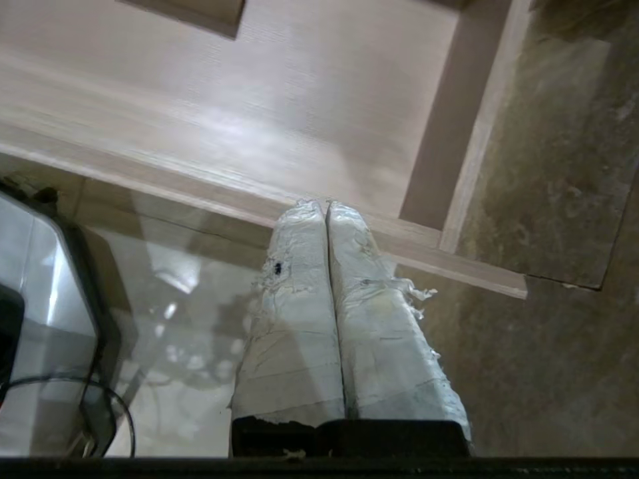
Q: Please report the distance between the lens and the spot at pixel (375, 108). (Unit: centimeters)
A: 51.6 centimeters
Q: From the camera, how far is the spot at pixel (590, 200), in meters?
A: 0.419 meters
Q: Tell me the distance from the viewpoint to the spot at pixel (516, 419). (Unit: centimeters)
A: 43.3 centimeters
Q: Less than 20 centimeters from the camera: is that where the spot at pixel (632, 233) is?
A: Nope
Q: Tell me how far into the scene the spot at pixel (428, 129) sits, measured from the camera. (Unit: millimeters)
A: 519 millimeters
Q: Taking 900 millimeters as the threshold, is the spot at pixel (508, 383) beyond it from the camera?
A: Nope
